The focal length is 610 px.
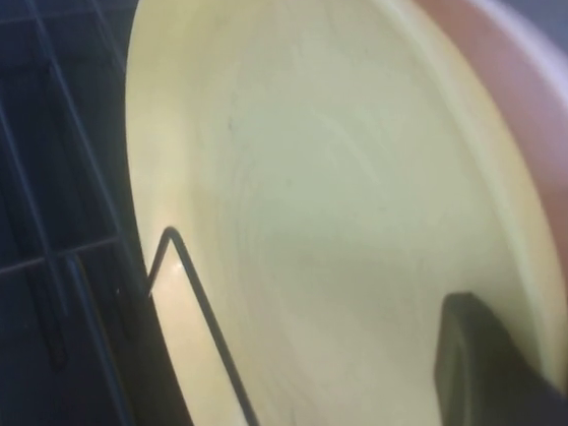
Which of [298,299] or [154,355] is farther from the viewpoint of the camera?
[154,355]

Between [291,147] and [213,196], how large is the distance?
0.167ft

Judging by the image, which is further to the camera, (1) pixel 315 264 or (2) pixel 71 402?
(2) pixel 71 402

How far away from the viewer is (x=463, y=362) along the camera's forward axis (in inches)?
3.57

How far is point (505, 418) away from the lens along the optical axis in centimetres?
7.3

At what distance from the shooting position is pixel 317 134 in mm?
174

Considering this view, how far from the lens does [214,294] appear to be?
0.236 metres

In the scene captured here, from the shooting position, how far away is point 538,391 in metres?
0.080

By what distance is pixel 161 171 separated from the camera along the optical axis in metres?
0.238

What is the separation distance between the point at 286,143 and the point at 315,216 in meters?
0.024

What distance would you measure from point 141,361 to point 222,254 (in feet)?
0.255

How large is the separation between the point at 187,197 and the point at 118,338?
0.266 feet

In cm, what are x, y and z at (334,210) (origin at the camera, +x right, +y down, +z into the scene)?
(1.4, -0.1, 17.4)

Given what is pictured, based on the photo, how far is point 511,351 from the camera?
0.299 feet

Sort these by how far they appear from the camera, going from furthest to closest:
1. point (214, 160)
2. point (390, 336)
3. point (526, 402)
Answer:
point (214, 160), point (390, 336), point (526, 402)

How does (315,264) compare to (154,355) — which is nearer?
(315,264)

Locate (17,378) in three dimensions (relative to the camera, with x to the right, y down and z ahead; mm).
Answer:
(-111, 70, 256)

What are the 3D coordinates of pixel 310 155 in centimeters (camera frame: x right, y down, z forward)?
(0.8, -1.7, 17.8)

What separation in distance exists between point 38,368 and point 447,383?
0.205 meters

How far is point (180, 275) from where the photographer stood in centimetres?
24.4

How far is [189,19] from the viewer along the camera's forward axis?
193mm

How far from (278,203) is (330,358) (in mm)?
51

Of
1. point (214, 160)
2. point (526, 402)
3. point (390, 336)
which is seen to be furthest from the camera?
point (214, 160)
